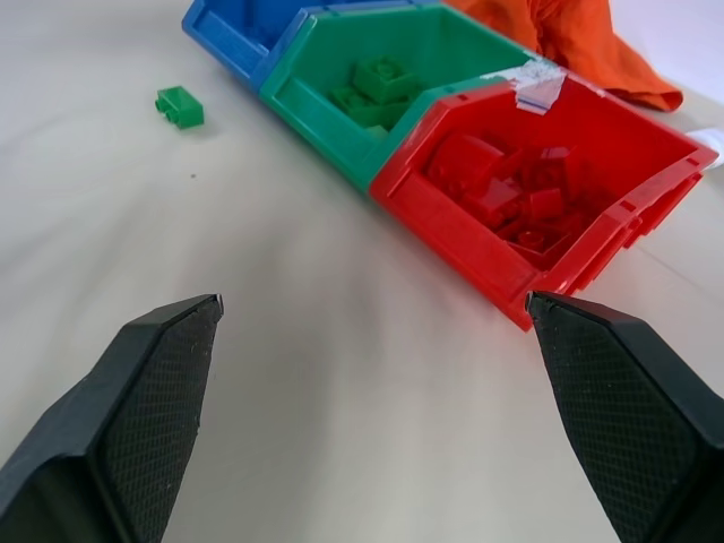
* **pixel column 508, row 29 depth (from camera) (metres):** 0.455
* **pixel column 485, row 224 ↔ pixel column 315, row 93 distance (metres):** 0.149
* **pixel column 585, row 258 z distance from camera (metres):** 0.219
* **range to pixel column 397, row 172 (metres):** 0.265
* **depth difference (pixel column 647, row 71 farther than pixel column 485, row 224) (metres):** 0.275
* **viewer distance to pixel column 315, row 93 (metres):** 0.306
